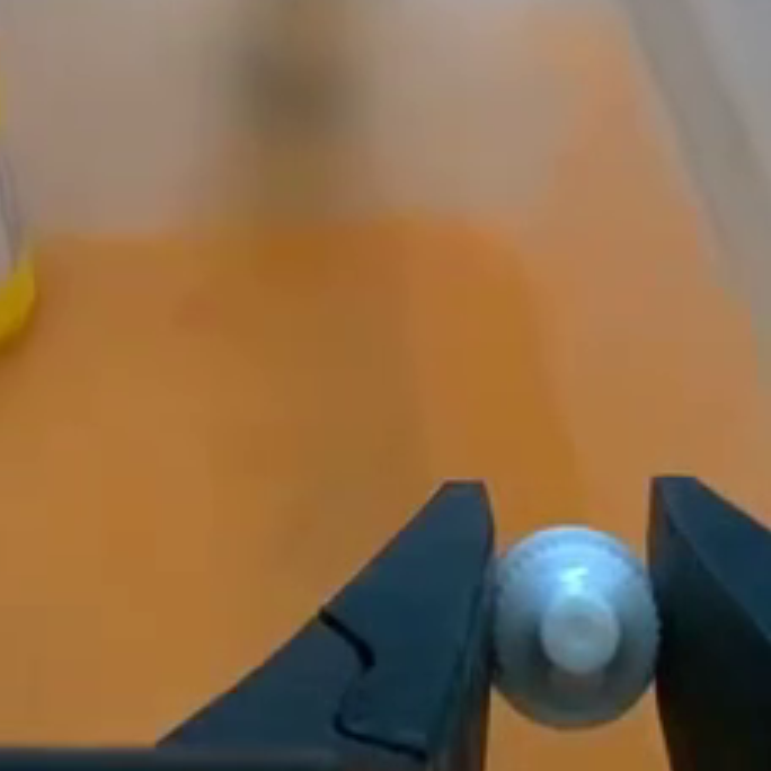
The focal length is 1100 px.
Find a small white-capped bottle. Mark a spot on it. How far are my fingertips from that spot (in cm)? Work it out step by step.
Where the fingertips would meet: at (537, 532), depth: about 11.0 cm
Small white-capped bottle: at (566, 627), depth: about 9.2 cm
Ahead = object depth - fingertip depth = 9.2 - 11.0 = -1.8 cm
Right of the fingertips: about 0.1 cm
Down from the fingertips: about 0.5 cm
Straight-line distance = sqrt(ahead^2 + right^2 + down^2) = sqrt((-1.8)^2 + 0.1^2 + 0.5^2) = 1.9 cm
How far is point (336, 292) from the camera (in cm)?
27.9
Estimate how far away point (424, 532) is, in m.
0.091
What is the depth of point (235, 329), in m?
0.266
